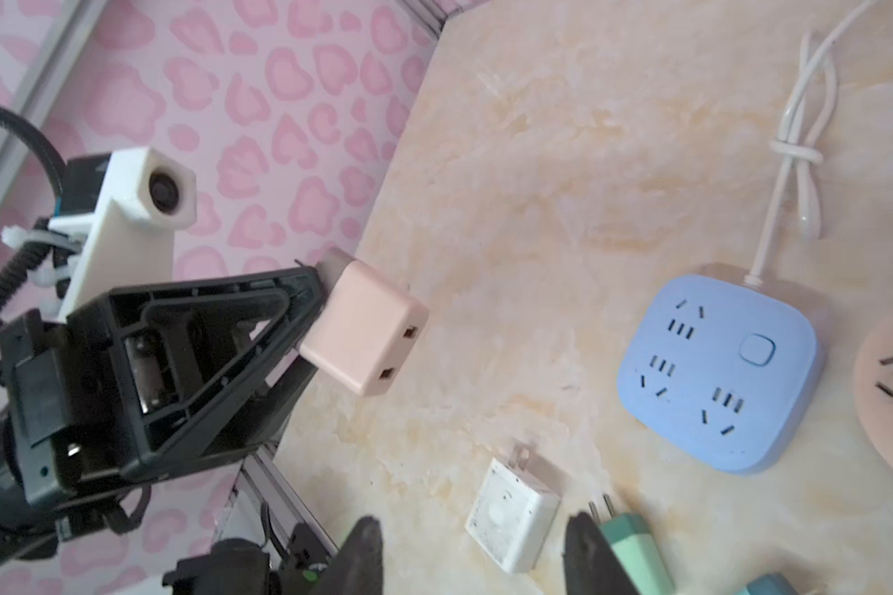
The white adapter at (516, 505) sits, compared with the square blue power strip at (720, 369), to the left in the photo.
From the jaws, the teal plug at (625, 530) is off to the right as seen in the photo.
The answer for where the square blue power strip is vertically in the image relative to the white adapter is up.
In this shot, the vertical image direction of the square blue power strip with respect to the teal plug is up.
